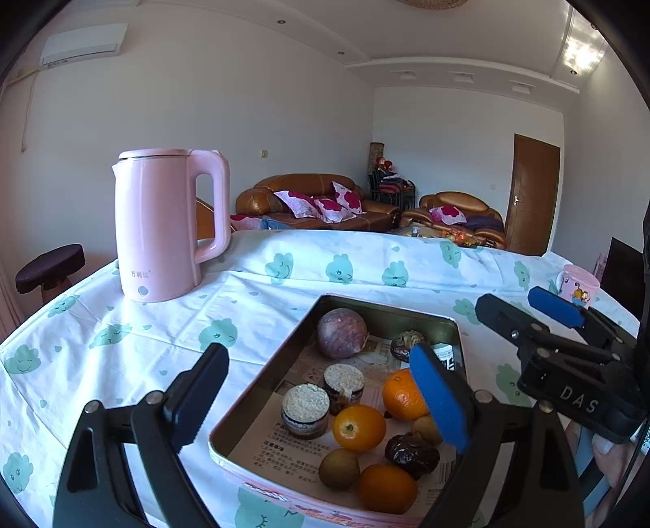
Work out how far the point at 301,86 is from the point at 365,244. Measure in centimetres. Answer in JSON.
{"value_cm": 319.7}
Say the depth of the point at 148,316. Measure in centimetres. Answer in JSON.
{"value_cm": 27.0}
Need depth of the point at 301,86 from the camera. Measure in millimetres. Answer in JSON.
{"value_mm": 2502}
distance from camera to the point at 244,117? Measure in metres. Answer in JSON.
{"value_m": 2.116}
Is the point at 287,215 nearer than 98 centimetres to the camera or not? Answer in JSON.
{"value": false}
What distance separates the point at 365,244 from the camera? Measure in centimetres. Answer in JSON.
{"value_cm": 41.9}
